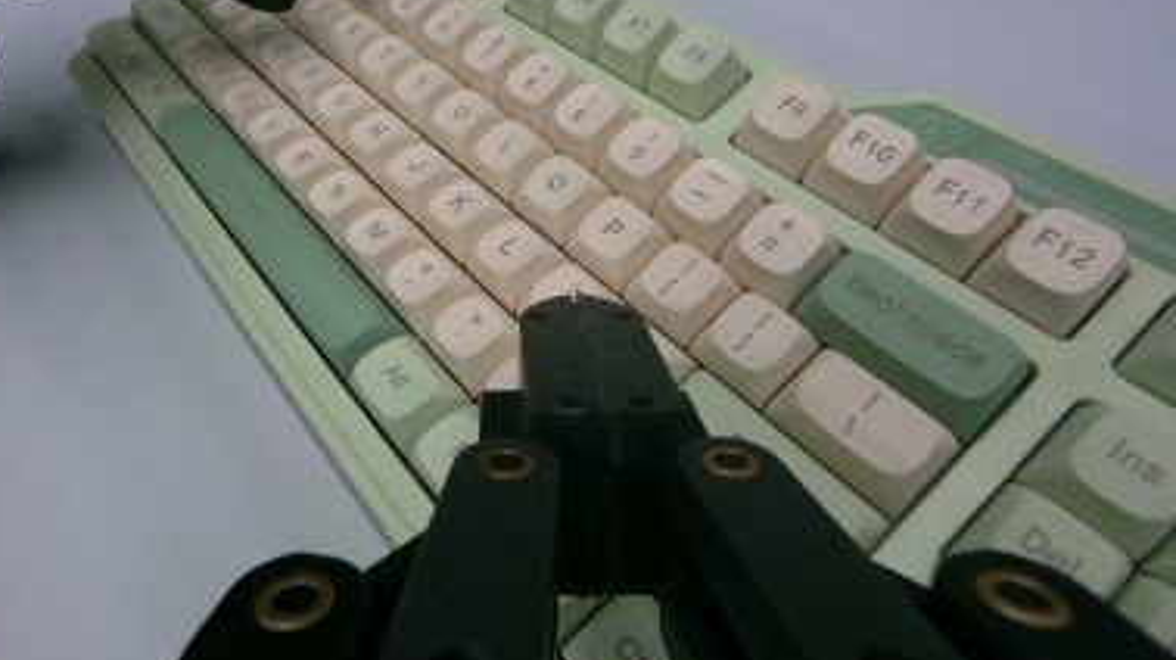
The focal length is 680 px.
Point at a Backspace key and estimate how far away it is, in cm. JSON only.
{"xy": [919, 344], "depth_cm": 11.8}
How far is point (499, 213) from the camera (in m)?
0.159
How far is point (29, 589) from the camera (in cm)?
16.3
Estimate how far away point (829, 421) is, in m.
0.116
